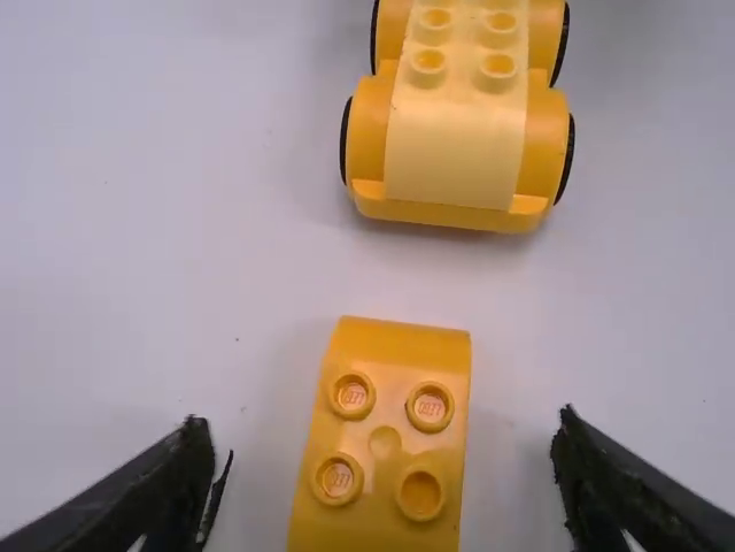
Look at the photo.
the yellow build at pixel 379,488 depth value: 8 centimeters
